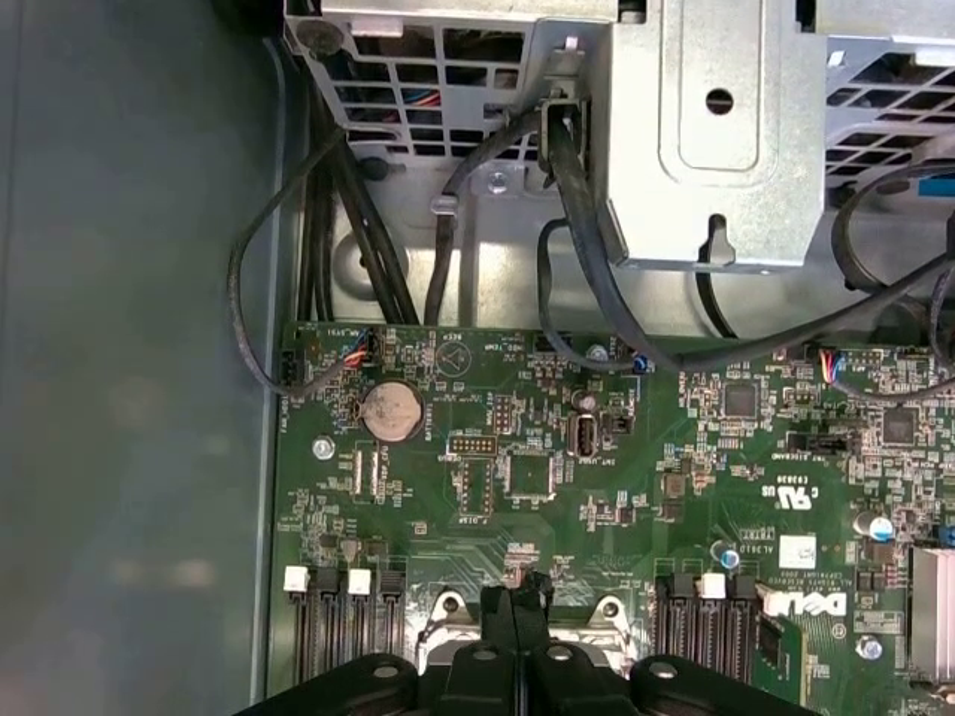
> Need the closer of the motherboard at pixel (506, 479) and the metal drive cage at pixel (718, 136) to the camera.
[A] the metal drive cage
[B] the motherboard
A
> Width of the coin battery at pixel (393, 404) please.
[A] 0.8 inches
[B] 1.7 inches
A
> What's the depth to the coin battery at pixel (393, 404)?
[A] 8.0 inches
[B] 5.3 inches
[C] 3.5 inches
A
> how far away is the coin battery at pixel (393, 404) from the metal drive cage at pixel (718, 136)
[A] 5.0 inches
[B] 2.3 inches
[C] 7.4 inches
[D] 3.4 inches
A
